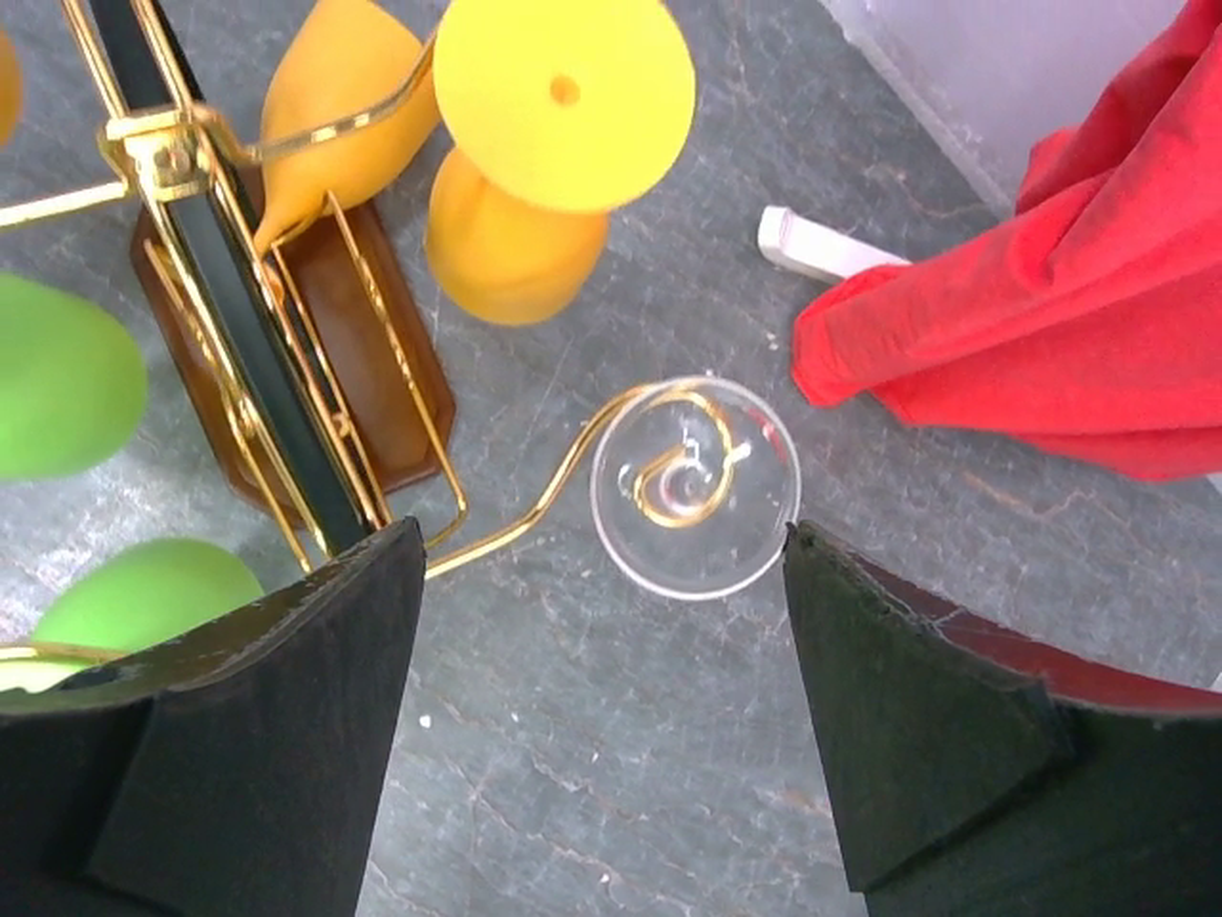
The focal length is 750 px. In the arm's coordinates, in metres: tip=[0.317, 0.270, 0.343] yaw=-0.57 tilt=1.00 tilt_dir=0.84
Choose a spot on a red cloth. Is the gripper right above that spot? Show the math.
Red cloth: pixel (1114, 256)
Where the gripper would land: (475, 532)
Gap right in the image ≈ 0.202 m
Gap up in the image ≈ 0.098 m
Image right, in the arm's axes = (cos(yaw), sin(yaw)) = (cos(-0.57), sin(-0.57)) = (0.842, -0.540)
Image up, in the arm's axes = (-sin(yaw), cos(yaw)) = (0.540, 0.842)
Move = gap right · image right + gap up · image up = 0.202 · (0.842, -0.540) + 0.098 · (0.540, 0.842) = (0.223, -0.027) m
Target = tip + move = (0.317, 0.270) + (0.223, -0.027) = (0.540, 0.243) m
Length of the move = √(0.223² + (-0.027)²) = 0.225 m
Lined up (within 0.02 m)? 0.225 ≥ 0.02, so no
